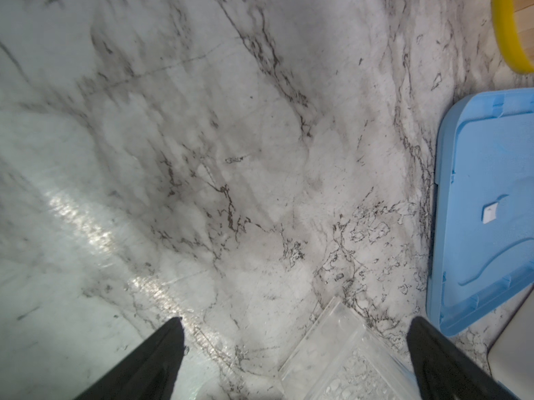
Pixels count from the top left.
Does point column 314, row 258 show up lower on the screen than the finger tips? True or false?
False.

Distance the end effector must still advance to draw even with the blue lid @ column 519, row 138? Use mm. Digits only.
201

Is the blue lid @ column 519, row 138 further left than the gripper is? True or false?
False.

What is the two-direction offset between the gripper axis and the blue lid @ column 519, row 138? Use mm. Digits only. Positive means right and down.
261, -29

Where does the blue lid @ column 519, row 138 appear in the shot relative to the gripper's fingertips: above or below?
Above.

